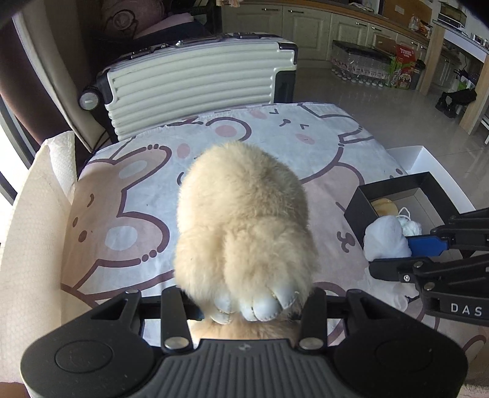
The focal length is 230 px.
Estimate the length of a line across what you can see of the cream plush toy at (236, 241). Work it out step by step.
Real size ≈ 6.6 cm
Endpoints: (177, 241), (313, 243)
Size in pixels = √((313 - 177)² + (243 - 241)²) = 136 px
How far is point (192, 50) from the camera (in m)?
0.382
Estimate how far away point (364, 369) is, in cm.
4.6
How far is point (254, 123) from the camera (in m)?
0.498
